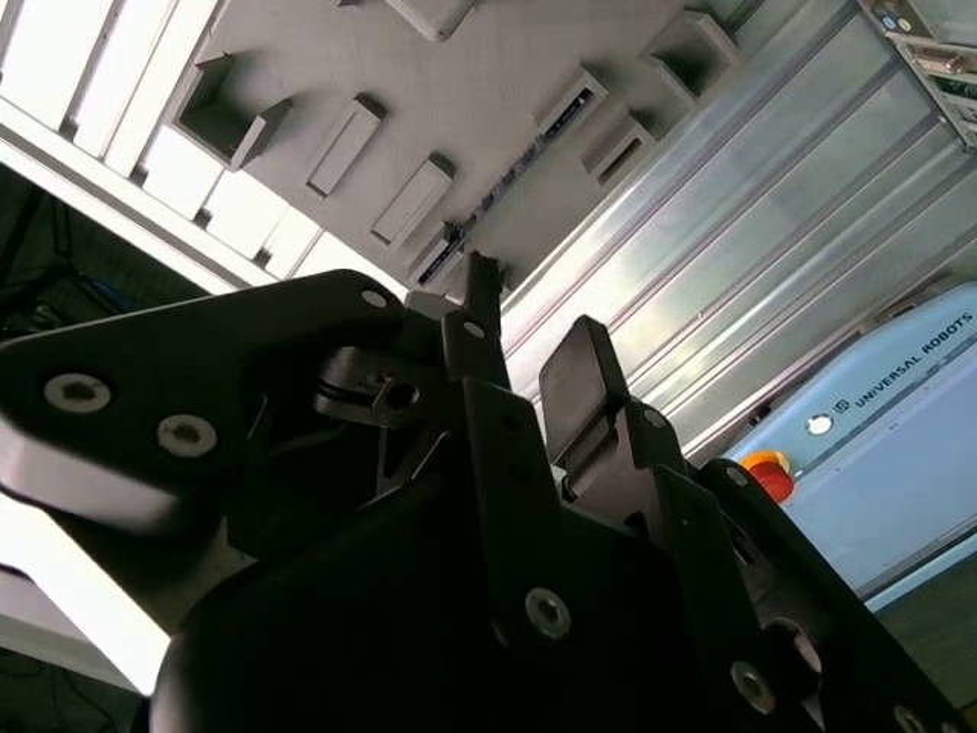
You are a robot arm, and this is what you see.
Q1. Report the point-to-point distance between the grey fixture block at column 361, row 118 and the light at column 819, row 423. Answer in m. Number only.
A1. 0.335

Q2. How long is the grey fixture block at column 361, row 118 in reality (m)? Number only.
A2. 0.057

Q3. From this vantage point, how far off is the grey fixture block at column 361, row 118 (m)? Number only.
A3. 0.309

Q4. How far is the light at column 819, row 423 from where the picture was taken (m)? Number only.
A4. 0.389

